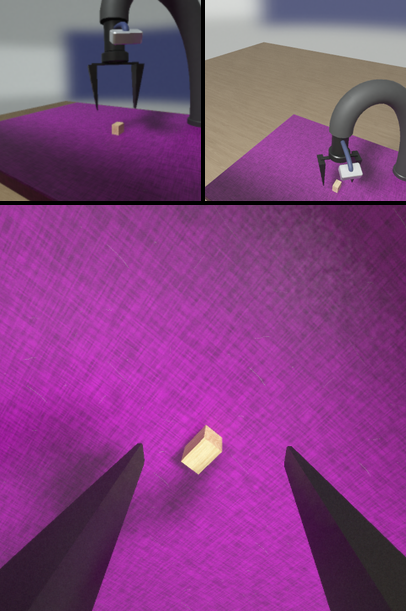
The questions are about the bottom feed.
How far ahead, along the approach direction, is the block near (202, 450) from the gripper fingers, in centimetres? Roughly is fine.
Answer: Counting only the direction the gripper points, the block near (202, 450) is ahead of the jaw tips by 5 centimetres.
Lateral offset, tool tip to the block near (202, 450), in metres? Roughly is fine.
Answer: With respect to the gripper tips, the lateral displacement of the block near (202, 450) is 0.01 metres left.
